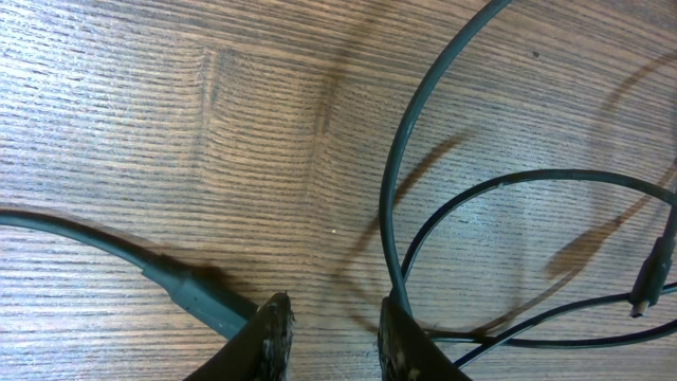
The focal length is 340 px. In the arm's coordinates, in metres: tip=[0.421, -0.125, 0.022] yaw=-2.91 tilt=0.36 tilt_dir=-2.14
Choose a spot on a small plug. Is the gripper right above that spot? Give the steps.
Small plug: pixel (652, 276)
Spot straight below the gripper: (312, 265)
Error right in the image: about 0.153 m
Error up in the image: about -0.015 m
Image right, in the arm's axes = (cos(yaw), sin(yaw)) = (cos(-2.91), sin(-2.91)) = (-0.973, -0.230)
Image up, in the arm's axes = (-sin(yaw), cos(yaw)) = (0.230, -0.973)
Move = error right * image right + error up * image up = 0.153 * (-0.973, -0.230) + (-0.015) * (0.230, -0.973) = (-0.152, -0.021) m
Target = tip + move = (0.421, -0.125) + (-0.152, -0.021) = (0.269, -0.146) m
Length of the move = sqrt((-0.152)^2 + (-0.021)^2) = 0.153 m
Lined up (within 0.02 m)? 0.153 >= 0.02, so no
